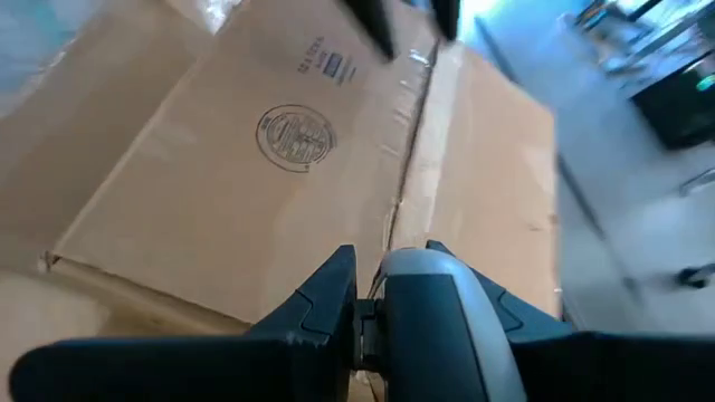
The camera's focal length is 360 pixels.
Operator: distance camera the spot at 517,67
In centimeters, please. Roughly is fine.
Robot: 223 cm
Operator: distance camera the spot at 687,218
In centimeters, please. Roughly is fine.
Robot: 233 cm
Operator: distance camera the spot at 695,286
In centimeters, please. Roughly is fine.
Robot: 208 cm
